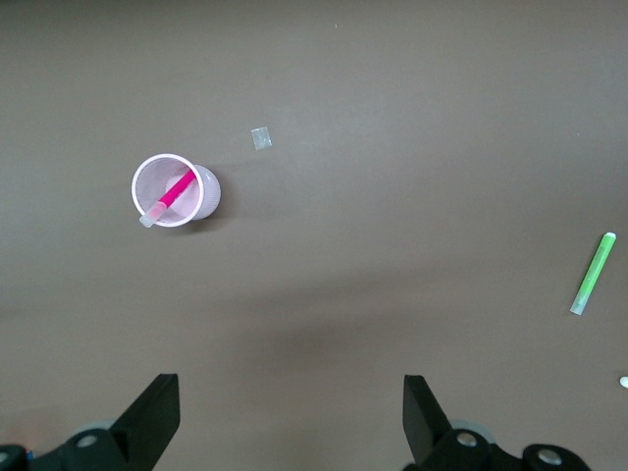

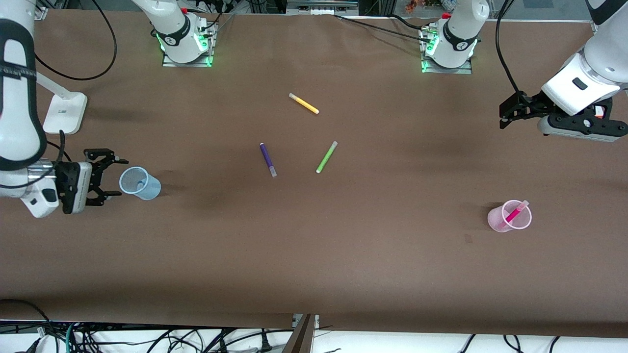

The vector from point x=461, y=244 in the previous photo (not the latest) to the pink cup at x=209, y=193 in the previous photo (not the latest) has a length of 371 mm.
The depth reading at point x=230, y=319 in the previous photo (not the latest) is 583 mm.
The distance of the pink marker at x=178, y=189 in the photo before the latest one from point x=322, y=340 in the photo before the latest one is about 305 mm.
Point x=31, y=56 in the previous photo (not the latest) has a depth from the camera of 532 mm.
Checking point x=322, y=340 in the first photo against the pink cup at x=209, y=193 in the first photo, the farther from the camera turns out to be point x=322, y=340 in the first photo.
